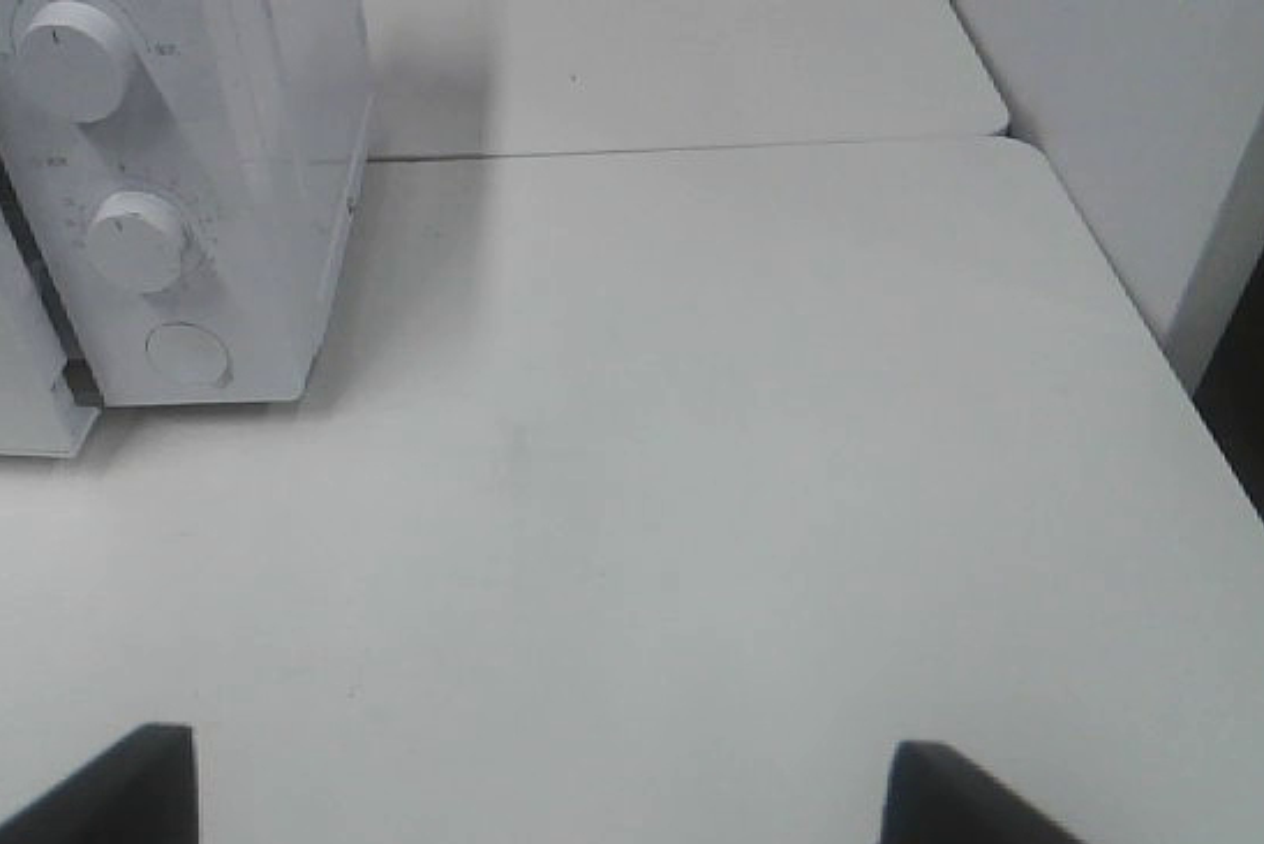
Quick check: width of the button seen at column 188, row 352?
The width of the button seen at column 188, row 352 is 3.4 centimetres.
